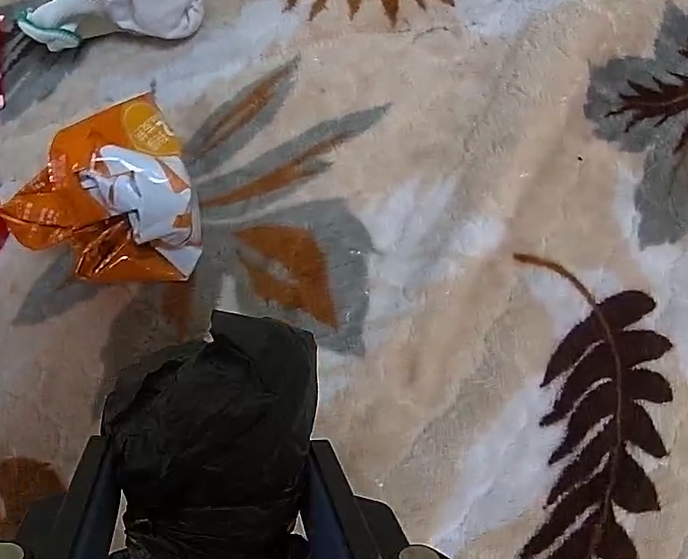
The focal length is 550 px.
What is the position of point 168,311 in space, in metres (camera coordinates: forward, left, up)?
(0.211, 0.069, -0.013)

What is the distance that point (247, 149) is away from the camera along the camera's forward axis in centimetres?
23.0

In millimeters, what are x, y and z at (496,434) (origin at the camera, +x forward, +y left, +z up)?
(185, -56, -53)

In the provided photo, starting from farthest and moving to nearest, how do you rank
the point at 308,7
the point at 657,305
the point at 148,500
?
the point at 308,7 > the point at 657,305 > the point at 148,500

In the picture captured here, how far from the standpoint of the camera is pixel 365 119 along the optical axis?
22.9 centimetres

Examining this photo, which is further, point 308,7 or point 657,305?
point 308,7

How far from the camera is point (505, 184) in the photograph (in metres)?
0.213

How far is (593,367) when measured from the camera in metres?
0.190

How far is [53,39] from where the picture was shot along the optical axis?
8.98 inches

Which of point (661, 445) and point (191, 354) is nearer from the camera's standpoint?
point (191, 354)

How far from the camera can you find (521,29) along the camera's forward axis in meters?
0.234

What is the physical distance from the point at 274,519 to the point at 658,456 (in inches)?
6.07

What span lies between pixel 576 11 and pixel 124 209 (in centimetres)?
23.1

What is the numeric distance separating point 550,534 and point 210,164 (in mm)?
200

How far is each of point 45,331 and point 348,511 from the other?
180mm

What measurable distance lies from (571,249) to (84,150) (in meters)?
0.186

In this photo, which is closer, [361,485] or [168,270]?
[361,485]

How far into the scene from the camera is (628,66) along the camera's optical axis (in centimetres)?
22.6

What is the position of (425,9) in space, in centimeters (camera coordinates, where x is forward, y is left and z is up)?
(24.5, -4.6, 13.0)

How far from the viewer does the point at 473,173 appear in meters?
0.216

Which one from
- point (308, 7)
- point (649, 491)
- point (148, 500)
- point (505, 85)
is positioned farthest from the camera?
point (308, 7)

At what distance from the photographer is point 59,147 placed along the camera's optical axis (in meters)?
0.175

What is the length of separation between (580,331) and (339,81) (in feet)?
0.475
